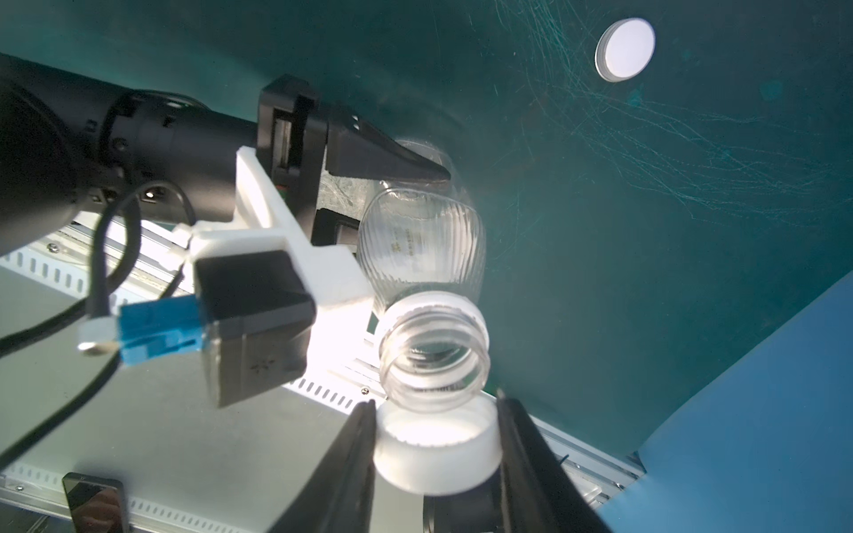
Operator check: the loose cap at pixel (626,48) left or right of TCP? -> Right.
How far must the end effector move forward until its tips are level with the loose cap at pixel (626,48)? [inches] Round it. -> Approx. 9in.
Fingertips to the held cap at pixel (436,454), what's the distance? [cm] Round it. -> Approx. 2cm.
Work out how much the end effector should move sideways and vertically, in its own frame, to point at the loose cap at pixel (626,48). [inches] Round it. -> 6in to the right / 5in up.
